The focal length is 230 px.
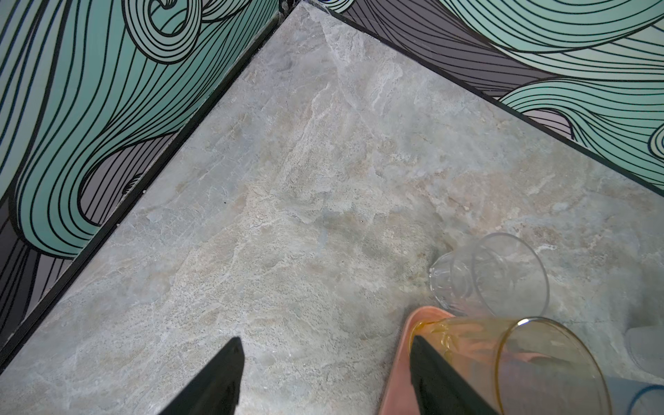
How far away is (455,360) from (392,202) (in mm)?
192

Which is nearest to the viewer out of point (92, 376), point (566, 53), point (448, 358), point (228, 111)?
point (448, 358)

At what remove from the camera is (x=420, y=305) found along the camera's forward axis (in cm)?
29.7

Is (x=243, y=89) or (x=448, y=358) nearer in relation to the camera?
(x=448, y=358)

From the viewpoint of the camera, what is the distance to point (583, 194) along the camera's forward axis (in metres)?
0.394

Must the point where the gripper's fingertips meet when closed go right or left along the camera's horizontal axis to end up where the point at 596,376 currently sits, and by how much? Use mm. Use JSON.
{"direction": "right", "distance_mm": 182}

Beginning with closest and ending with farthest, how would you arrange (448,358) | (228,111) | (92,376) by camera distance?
(448,358)
(92,376)
(228,111)

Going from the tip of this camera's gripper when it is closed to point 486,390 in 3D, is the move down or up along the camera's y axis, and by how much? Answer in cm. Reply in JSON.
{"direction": "down", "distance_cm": 5.8}

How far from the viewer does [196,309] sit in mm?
260

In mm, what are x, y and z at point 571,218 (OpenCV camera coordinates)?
(394, 10, 376)

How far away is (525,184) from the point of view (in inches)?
15.01

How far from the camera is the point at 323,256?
29.6 cm

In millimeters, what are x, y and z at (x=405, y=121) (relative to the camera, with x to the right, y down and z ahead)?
(128, -138, 381)

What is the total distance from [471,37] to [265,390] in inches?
22.56

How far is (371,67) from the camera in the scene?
40.4 centimetres

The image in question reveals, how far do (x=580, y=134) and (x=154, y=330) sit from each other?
0.740m

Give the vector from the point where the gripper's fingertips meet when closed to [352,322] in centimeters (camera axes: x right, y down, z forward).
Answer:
(3.0, 7.4, 18.3)

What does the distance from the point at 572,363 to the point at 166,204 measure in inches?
15.89

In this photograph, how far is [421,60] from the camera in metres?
0.447

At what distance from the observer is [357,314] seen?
282mm

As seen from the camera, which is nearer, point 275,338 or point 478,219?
point 275,338

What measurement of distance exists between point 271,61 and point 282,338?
0.381 metres

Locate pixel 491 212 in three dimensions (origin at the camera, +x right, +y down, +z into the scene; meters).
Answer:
(0.250, 0.002, 0.355)

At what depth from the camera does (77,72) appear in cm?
22.0

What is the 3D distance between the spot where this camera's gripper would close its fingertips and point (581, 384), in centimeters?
19.5

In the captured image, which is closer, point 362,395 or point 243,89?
point 362,395
